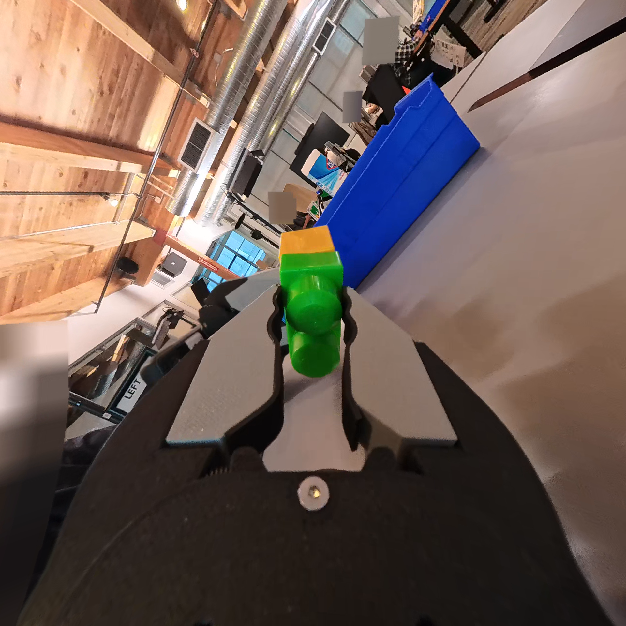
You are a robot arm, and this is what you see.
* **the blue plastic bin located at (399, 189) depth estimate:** 13.9in
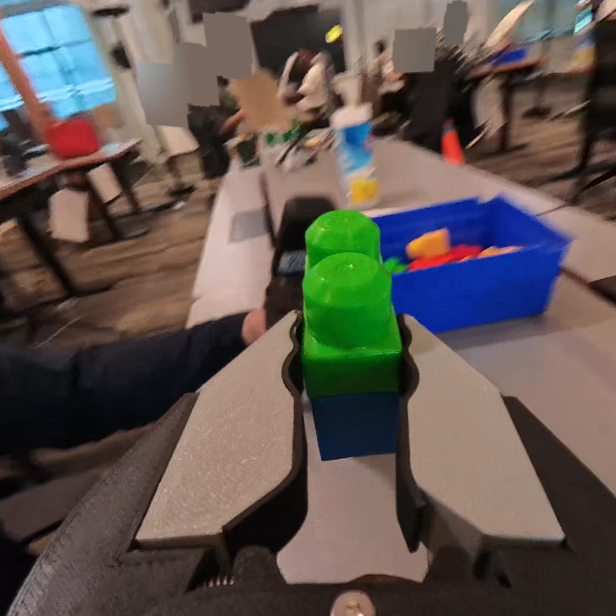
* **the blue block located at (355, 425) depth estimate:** 5.2in
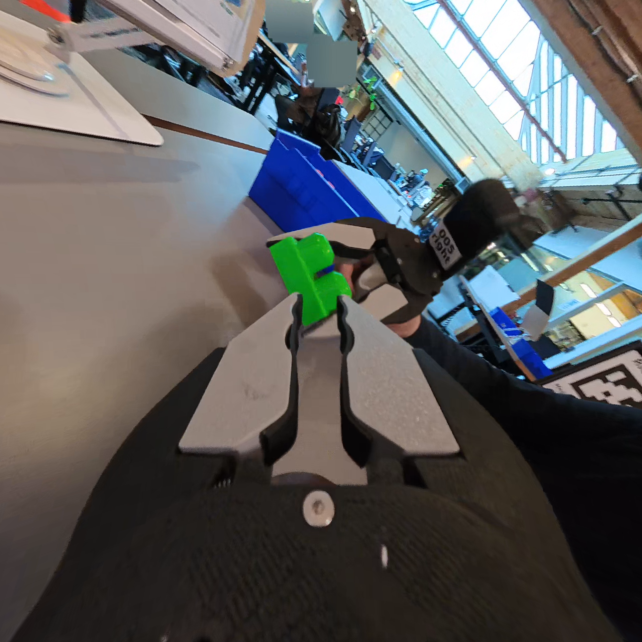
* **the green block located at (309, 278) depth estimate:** 7.4in
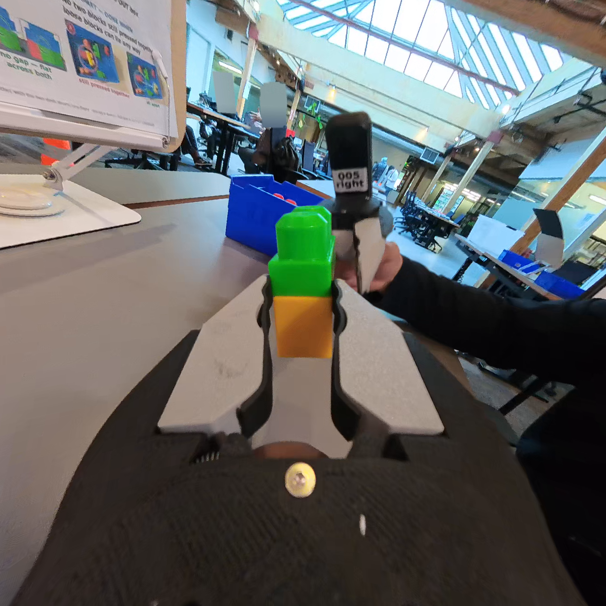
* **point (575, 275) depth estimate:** 113.1in
